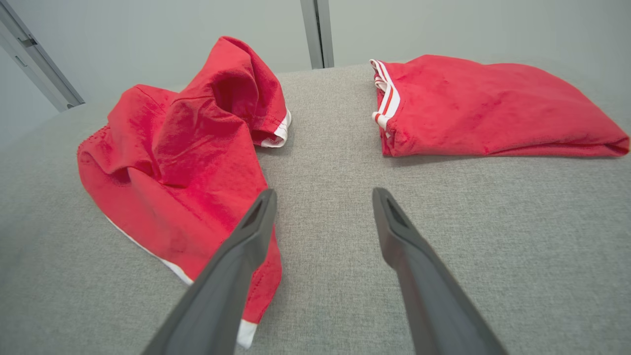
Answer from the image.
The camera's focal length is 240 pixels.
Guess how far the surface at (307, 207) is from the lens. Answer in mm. 211 millimetres
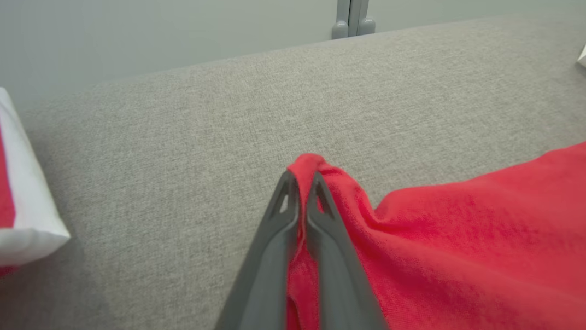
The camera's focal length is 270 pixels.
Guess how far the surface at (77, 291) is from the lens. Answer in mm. 109 millimetres
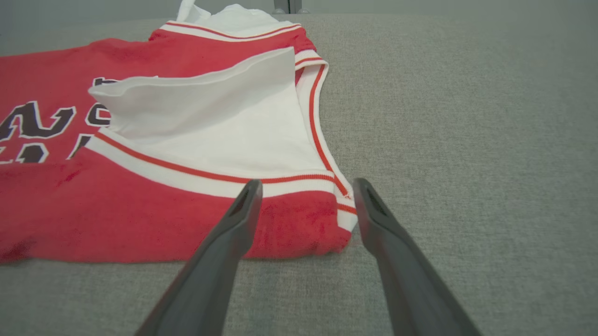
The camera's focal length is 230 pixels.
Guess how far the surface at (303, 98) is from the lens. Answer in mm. 190 millimetres
